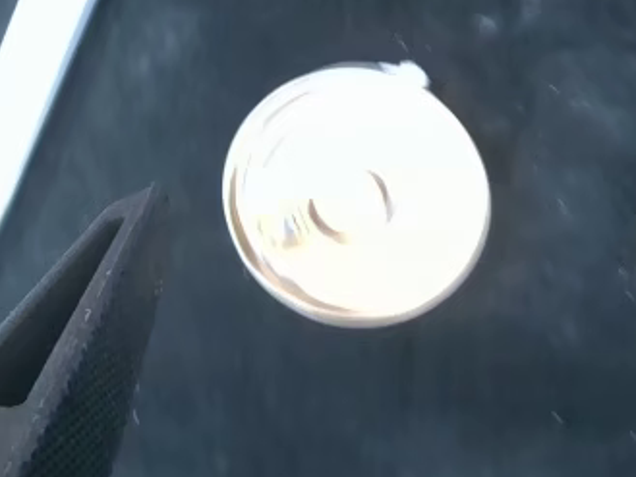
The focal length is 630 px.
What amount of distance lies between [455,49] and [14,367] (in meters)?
0.135

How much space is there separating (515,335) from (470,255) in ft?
0.200

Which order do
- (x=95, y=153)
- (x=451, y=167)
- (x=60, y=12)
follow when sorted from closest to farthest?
(x=451, y=167), (x=60, y=12), (x=95, y=153)

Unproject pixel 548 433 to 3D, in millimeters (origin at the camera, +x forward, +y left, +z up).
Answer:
(219, -82, -70)

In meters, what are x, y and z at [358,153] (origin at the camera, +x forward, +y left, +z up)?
(0.152, -0.010, 0.020)

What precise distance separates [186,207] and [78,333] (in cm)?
11.2

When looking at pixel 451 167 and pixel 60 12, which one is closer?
pixel 451 167

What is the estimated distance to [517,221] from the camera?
18.9cm

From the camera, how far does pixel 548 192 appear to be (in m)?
0.184

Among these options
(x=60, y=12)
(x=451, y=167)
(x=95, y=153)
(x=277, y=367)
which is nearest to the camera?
(x=451, y=167)

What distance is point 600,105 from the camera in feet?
0.564

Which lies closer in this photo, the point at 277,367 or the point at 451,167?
the point at 451,167

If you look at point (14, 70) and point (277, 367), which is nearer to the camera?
point (14, 70)

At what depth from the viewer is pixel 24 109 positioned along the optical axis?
7.19 inches

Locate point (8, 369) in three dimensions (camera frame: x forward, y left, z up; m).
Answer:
(0.087, 0.042, -0.018)

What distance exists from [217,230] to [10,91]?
7.0 cm

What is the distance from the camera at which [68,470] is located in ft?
0.277

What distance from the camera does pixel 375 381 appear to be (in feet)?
0.717

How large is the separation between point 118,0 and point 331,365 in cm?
13.2

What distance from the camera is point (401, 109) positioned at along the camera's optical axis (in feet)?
0.478

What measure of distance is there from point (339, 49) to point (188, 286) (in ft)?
0.303

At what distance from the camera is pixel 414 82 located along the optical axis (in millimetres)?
176

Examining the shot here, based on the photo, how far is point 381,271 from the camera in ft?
0.536
